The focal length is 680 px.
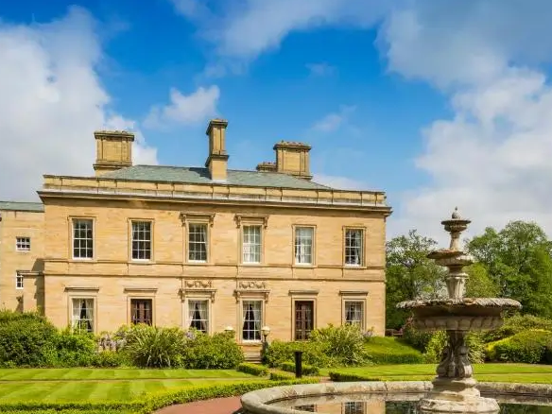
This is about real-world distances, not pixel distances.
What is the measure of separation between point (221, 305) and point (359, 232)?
834 centimetres

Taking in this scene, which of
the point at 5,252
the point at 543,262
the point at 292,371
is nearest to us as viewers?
the point at 292,371

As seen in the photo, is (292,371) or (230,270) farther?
(230,270)

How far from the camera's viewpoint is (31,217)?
42.7m

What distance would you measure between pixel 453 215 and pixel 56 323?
926 inches

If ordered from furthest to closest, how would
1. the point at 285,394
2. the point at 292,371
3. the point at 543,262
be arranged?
the point at 543,262
the point at 292,371
the point at 285,394

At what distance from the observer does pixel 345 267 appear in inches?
1403

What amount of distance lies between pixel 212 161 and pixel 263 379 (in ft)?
59.6

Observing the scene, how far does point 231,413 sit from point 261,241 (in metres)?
19.9

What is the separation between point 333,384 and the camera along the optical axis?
57.0 ft

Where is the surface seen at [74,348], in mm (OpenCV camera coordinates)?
(-8556, 5998, 28675)

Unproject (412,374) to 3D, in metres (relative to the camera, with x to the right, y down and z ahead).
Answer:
(4.72, 5.81, 23.44)

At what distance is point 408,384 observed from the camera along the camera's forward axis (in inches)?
709

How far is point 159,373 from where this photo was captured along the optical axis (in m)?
24.1

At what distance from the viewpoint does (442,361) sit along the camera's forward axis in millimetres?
13369

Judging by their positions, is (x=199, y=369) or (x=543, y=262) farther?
(x=543, y=262)

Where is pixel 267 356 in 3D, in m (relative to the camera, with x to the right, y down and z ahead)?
(-0.35, 6.52, 29.42)

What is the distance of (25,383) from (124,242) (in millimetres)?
13134

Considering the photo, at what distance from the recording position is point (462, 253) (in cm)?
1333

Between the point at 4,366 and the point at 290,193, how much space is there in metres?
15.9

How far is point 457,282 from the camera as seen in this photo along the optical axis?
13545mm

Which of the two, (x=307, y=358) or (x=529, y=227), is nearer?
(x=307, y=358)

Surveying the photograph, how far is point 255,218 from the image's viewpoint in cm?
3462
